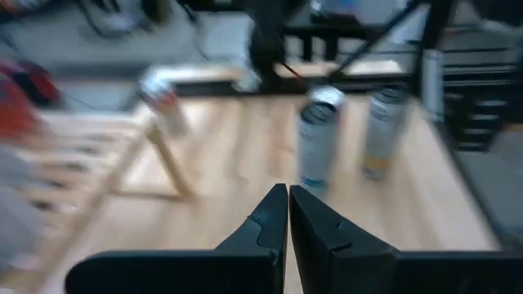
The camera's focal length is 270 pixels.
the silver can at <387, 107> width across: 5 cm
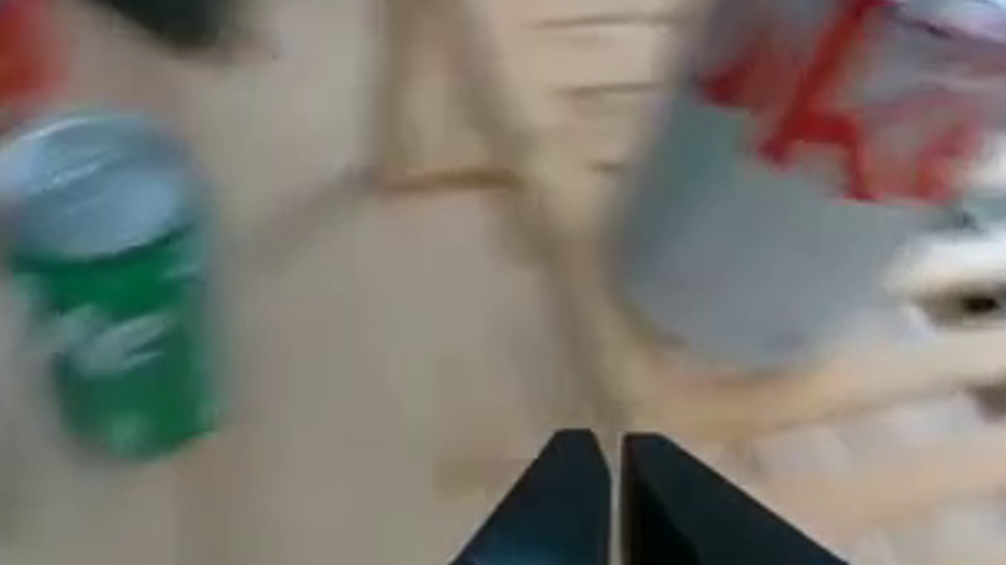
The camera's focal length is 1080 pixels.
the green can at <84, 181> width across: 5 cm
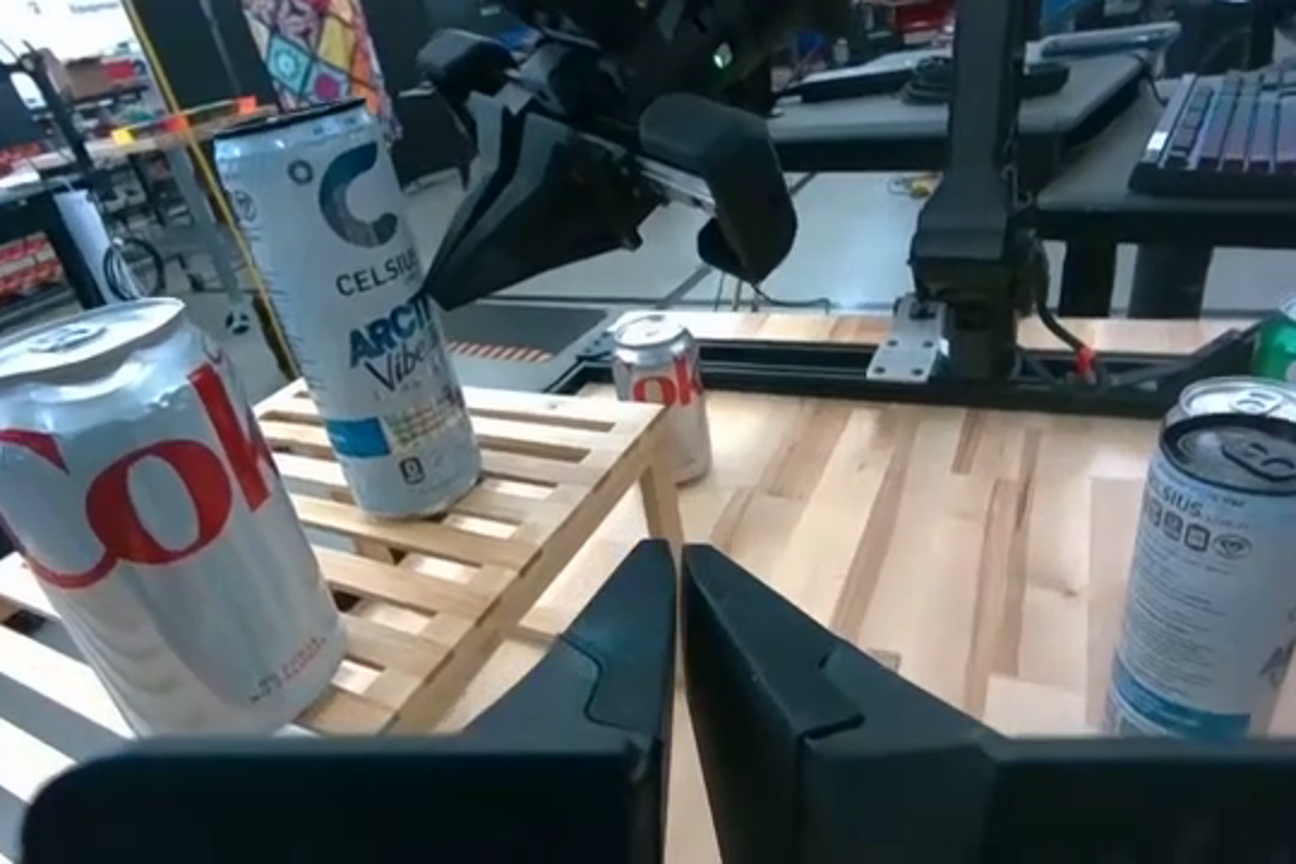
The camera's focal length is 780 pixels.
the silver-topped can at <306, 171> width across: 5 cm
